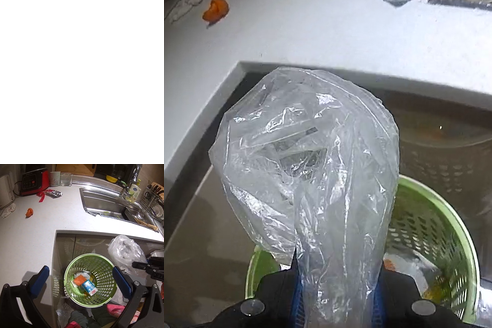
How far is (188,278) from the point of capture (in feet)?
1.06

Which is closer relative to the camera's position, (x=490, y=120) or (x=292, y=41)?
(x=490, y=120)

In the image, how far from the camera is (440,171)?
1.199ft

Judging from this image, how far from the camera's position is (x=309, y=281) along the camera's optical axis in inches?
3.87

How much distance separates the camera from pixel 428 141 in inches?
12.51

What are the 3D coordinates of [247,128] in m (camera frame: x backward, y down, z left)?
(-0.142, -0.017, 0.038)

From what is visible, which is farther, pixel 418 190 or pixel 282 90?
pixel 418 190

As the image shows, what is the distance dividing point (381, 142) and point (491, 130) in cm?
15.0

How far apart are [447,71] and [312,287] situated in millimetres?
171

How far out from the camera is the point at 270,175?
0.439ft

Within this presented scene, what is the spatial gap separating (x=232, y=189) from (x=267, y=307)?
70 mm

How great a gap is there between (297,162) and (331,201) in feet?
0.10

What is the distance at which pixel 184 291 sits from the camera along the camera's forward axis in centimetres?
31.9

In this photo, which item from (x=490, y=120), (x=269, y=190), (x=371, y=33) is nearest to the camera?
(x=269, y=190)

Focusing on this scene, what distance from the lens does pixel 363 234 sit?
0.327 feet

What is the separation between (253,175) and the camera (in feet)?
0.45

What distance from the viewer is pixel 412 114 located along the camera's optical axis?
0.25m

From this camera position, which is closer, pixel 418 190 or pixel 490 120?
pixel 490 120

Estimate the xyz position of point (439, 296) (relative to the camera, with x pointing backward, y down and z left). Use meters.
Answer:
(-0.458, 0.219, -0.185)

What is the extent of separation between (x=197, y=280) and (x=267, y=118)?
0.28 metres

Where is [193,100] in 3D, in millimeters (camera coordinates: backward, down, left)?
(-309, -69, 145)

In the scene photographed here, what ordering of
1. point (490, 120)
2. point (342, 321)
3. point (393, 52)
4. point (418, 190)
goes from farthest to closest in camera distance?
point (418, 190), point (393, 52), point (490, 120), point (342, 321)

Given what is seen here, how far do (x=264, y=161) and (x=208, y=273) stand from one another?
0.28 metres
